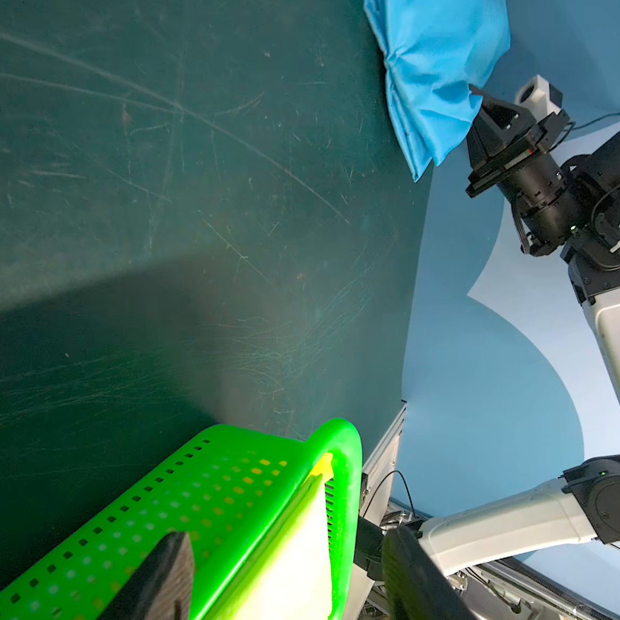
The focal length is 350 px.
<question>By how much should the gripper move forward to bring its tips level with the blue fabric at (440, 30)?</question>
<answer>34.2 centimetres</answer>
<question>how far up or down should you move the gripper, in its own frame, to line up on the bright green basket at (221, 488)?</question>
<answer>down: 7.3 centimetres</answer>
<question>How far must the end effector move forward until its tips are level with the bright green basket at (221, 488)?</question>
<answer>6.9 centimetres</answer>
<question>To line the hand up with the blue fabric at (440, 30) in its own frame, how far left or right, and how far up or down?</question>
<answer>right: 13.7 centimetres, up: 16.3 centimetres</answer>
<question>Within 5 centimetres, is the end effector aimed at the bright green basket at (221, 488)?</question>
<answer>no</answer>
